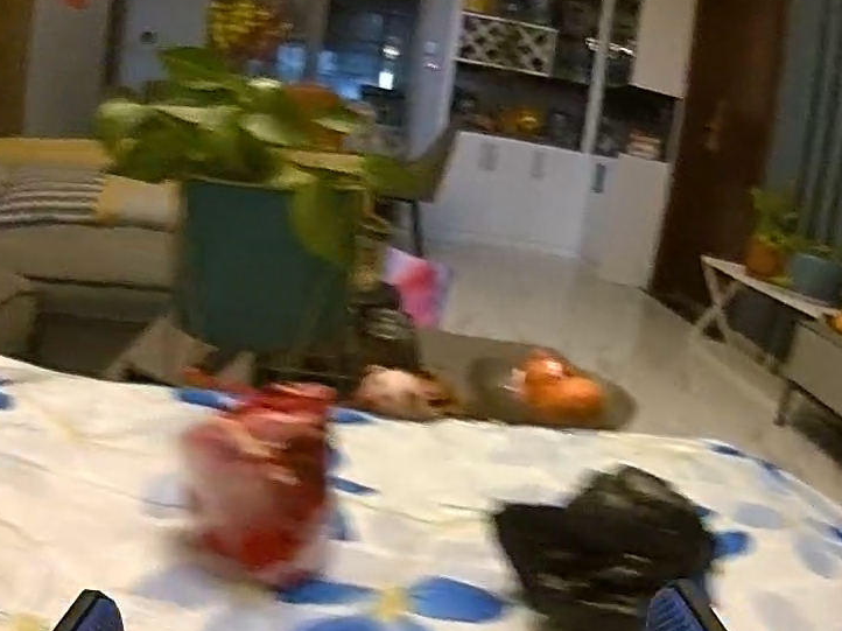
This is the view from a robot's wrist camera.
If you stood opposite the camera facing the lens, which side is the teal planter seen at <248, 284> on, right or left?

Right.

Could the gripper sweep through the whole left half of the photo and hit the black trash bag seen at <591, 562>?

No.

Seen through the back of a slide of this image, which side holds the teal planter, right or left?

Right.

